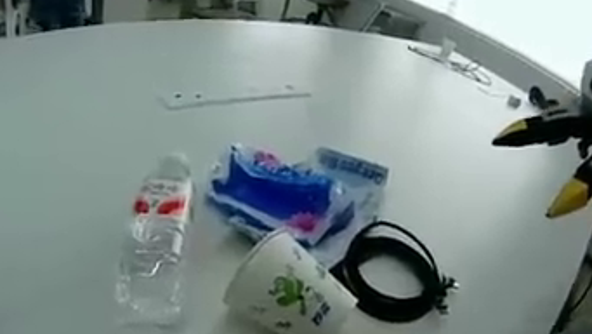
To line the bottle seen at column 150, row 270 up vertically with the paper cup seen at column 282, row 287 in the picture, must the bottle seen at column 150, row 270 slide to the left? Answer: no
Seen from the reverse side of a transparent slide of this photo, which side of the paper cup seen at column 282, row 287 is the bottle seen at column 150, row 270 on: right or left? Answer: right
